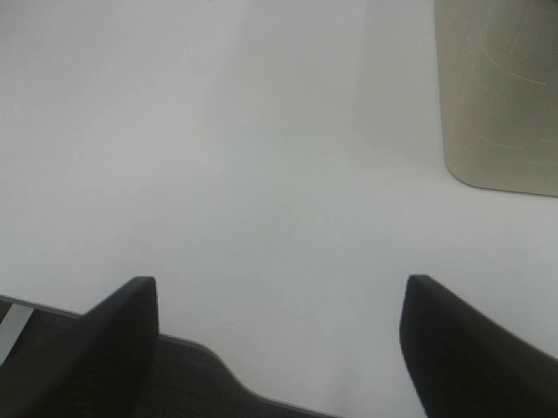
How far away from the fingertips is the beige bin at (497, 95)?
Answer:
roughly 27.9 cm
